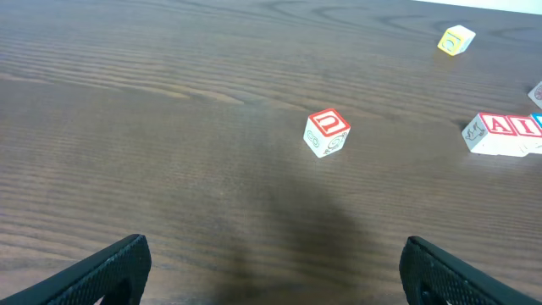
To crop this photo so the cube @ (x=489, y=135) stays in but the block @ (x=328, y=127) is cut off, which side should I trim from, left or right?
left
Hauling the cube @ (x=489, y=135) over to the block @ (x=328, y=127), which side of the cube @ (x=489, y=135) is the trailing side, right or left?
right
